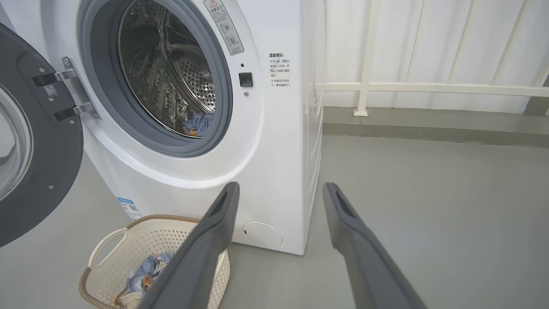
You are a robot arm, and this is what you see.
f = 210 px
the surface at x=383, y=45 or the surface at x=55, y=277 nearer camera - The surface at x=55, y=277
the surface at x=269, y=189 depth - 41.6cm
the surface at x=309, y=116 camera range - 37.8cm
measured depth of the surface at x=229, y=10 - 28.1cm
range to the surface at x=248, y=41 - 29.4cm
the surface at x=182, y=18 camera range - 29.9cm
distance the surface at x=182, y=18 to the surface at x=55, y=277 - 76.7cm
